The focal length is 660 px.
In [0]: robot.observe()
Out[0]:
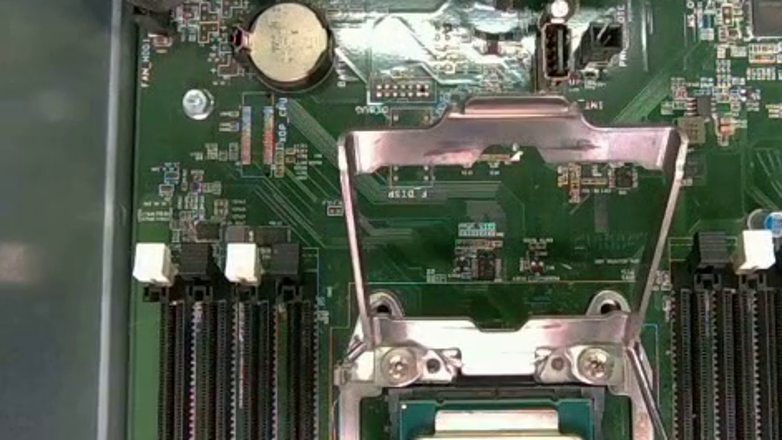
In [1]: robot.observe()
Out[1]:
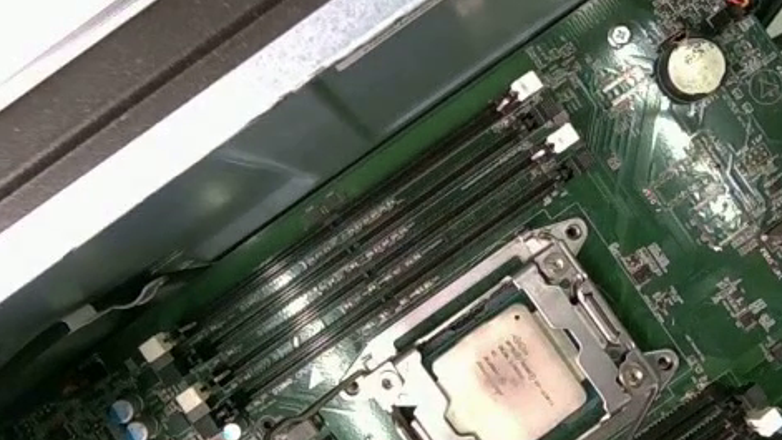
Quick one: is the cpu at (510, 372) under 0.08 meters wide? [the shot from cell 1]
yes
